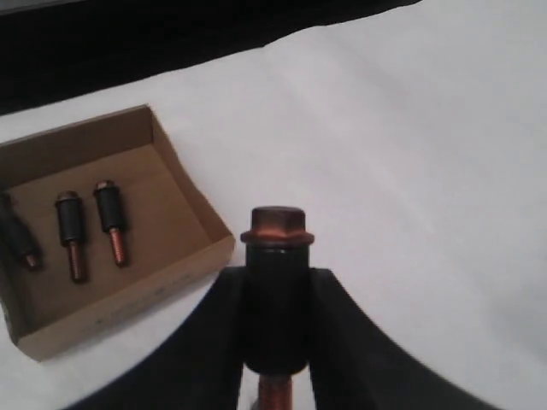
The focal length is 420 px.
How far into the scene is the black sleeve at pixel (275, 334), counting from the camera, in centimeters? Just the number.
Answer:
10.5
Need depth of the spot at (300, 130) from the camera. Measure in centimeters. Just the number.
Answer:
45.9
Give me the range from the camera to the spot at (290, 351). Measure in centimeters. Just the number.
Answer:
10.6
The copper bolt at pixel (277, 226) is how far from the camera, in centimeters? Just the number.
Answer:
10.6
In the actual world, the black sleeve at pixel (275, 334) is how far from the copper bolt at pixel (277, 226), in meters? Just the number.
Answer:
0.027
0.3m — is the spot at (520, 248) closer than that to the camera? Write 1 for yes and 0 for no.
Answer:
0
